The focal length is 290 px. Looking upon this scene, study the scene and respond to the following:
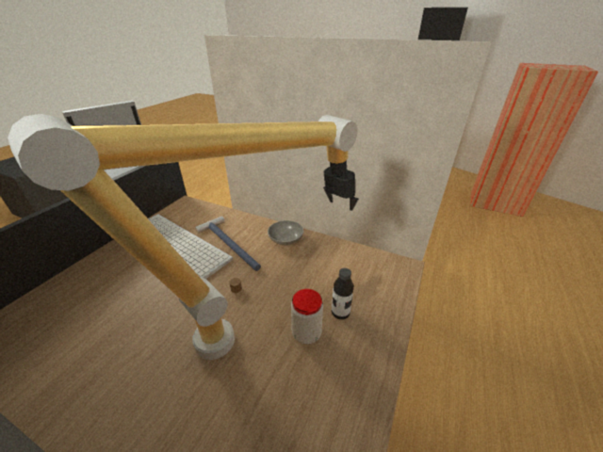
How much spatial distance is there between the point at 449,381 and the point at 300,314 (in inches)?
40.87

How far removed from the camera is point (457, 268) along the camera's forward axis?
1.885 meters

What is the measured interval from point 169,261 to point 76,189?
0.182 m

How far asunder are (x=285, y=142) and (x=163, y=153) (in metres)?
0.245

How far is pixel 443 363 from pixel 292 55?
148.8 cm

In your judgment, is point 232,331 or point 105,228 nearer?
point 105,228

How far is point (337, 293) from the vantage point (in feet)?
2.406

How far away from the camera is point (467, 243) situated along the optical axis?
2.096m

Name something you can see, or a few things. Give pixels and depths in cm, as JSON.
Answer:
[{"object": "hammer", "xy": [228, 241], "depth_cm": 102.1}, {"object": "jar", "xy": [306, 315], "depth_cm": 66.4}, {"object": "bottle", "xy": [342, 295], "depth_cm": 72.9}, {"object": "bowl", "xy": [285, 232], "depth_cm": 109.5}]

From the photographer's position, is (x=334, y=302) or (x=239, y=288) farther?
(x=239, y=288)

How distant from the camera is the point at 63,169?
13.32 inches

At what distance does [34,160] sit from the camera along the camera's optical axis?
0.317 m

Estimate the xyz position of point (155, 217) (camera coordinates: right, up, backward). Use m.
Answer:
(-0.573, 0.035, -1.159)

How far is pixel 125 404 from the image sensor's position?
0.614 meters

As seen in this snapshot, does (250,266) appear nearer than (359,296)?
No

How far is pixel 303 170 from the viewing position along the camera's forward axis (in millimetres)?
1373

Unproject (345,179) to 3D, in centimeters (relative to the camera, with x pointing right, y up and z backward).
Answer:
(11.7, 12.5, -78.7)

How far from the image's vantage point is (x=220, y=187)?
2.785 metres
